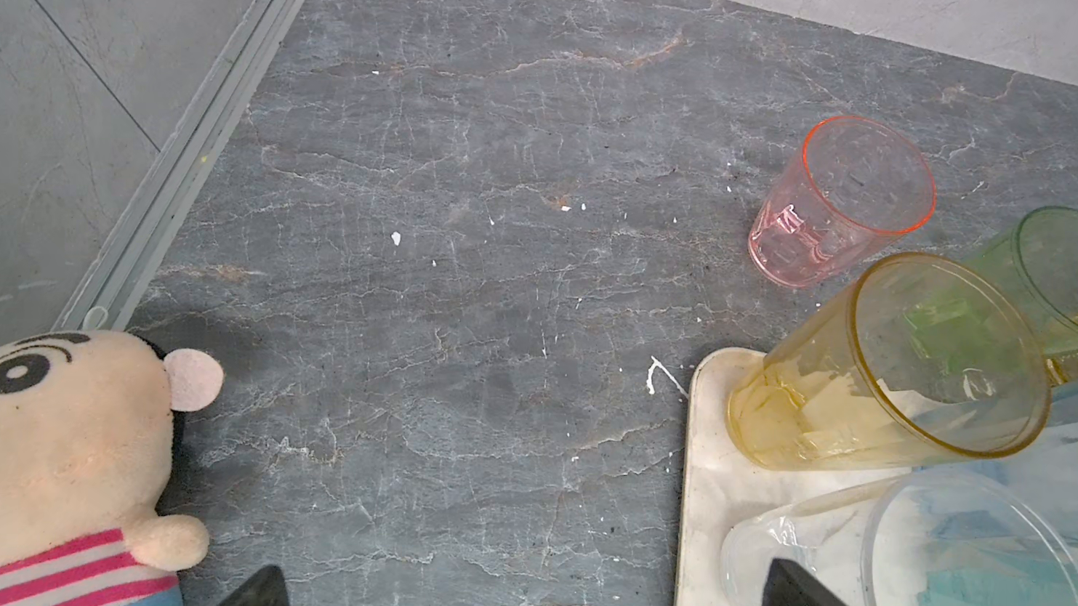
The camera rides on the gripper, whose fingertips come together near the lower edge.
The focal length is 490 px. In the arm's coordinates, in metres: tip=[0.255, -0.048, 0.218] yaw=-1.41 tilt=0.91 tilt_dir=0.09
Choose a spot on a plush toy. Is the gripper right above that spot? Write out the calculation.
Plush toy: at (9, 479)
Where the gripper would land: (495, 579)
Error right in the picture ≈ -0.205 m
Error up in the picture ≈ 0.036 m
Picture right, in the arm's axes = (cos(yaw), sin(yaw)) = (cos(-1.41), sin(-1.41)) = (0.160, -0.987)
Picture up, in the arm's axes = (-sin(yaw), cos(yaw)) = (0.987, 0.160)
Move = error right × picture right + error up × picture up = -0.205 × (0.160, -0.987) + 0.036 × (0.987, 0.160) = (0.003, 0.208) m
Goal = tip + move = (0.255, -0.048) + (0.003, 0.208) = (0.258, 0.160) m
Distance to move = √(0.003² + 0.208²) = 0.208 m
Lined up (within 0.02 m)? 0.208 ≥ 0.02, so no
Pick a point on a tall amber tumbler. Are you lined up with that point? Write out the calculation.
Tall amber tumbler: at (837, 400)
Where the gripper would land: (495, 579)
Error right in the picture ≈ 0.141 m
Error up in the picture ≈ 0.065 m
Picture right, in the arm's axes = (cos(yaw), sin(yaw)) = (cos(-1.41), sin(-1.41)) = (0.160, -0.987)
Picture up, in the arm's axes = (-sin(yaw), cos(yaw)) = (0.987, 0.160)
Move = error right × picture right + error up × picture up = 0.141 × (0.160, -0.987) + 0.065 × (0.987, 0.160) = (0.087, -0.129) m
Goal = tip + move = (0.255, -0.048) + (0.087, -0.129) = (0.342, -0.177) m
Distance to move = √(0.087² + (-0.129)²) = 0.156 m
Lined up (within 0.02 m)? 0.156 ≥ 0.02, so no
